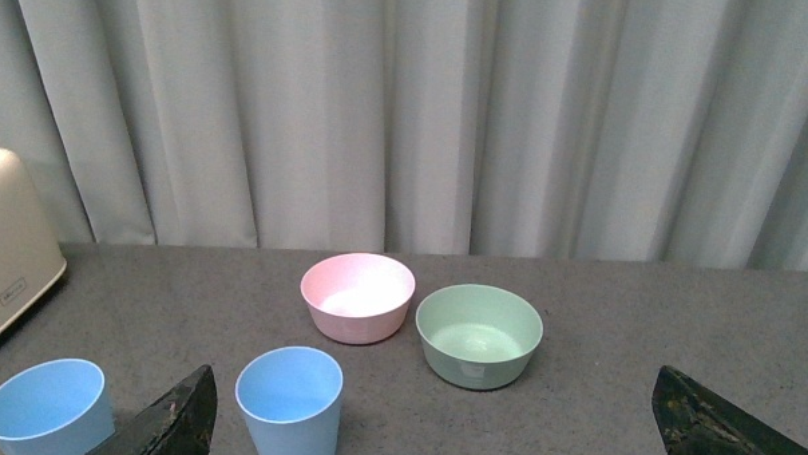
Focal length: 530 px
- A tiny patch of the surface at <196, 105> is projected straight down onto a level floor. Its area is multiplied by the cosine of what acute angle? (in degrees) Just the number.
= 84
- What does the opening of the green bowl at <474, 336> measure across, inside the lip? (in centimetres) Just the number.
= 11.4
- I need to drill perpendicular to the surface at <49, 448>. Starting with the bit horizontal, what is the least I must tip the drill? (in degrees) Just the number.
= 9
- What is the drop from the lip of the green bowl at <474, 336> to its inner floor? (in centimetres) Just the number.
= 4.3
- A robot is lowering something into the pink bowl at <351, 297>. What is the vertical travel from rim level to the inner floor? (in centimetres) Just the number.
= 4.6
